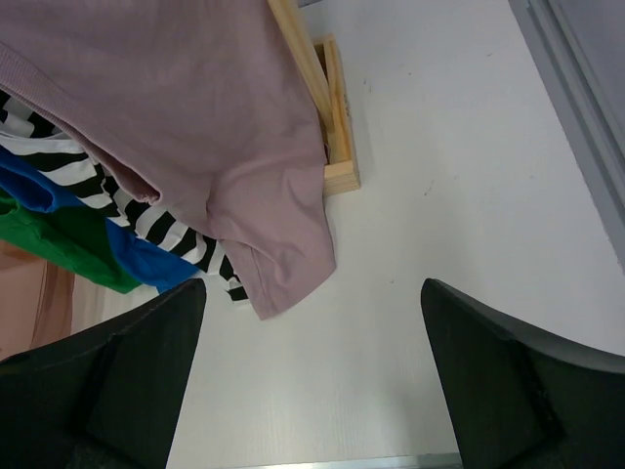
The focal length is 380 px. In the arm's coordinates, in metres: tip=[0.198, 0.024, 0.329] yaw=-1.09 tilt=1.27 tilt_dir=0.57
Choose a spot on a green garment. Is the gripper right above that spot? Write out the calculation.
Green garment: at (68, 236)
Spot straight below the gripper: (396, 356)
Error right in the picture ≈ -0.355 m
Error up in the picture ≈ 0.133 m
Picture right, in the arm's axes = (cos(yaw), sin(yaw)) = (cos(-1.09), sin(-1.09)) = (0.462, -0.887)
Picture up, in the arm's axes = (-sin(yaw), cos(yaw)) = (0.887, 0.462)
Move = error right × picture right + error up × picture up = -0.355 × (0.462, -0.887) + 0.133 × (0.887, 0.462) = (-0.046, 0.376) m
Goal = tip + move = (0.198, 0.024) + (-0.046, 0.376) = (0.152, 0.400) m
Length of the move = √((-0.046)² + 0.376²) = 0.379 m
Lined up (within 0.02 m)? 0.379 ≥ 0.02, so no
